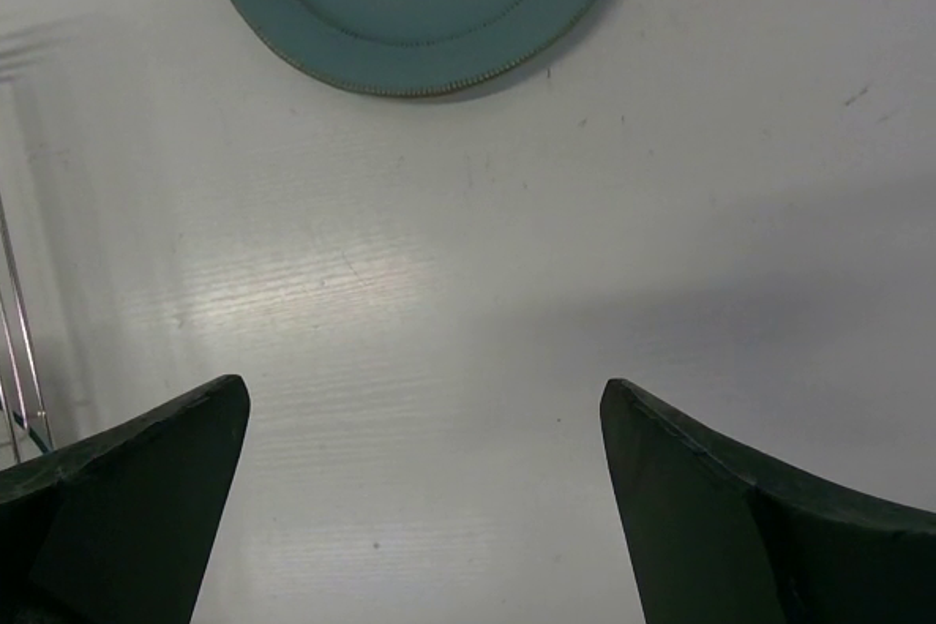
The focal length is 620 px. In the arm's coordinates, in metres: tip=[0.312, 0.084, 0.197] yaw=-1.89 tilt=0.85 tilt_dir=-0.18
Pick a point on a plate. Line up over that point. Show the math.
Plate: at (373, 16)
Going straight down, the gripper lands at: (489, 337)
Gap right in the image ~ -0.061 m
Gap up in the image ~ 0.167 m
Image right, in the arm's axes = (cos(yaw), sin(yaw)) = (cos(-1.89), sin(-1.89)) = (-0.314, -0.949)
Image up, in the arm's axes = (-sin(yaw), cos(yaw)) = (0.949, -0.314)
Move = gap right * image right + gap up * image up = -0.061 * (-0.314, -0.949) + 0.167 * (0.949, -0.314) = (0.178, 0.005) m
New position = tip + move = (0.312, 0.084) + (0.178, 0.005) = (0.490, 0.089) m
Distance to move = sqrt(0.178**2 + 0.005**2) = 0.178 m
Lined up before the move (within 0.02 m)? 0.178 >= 0.02, so no
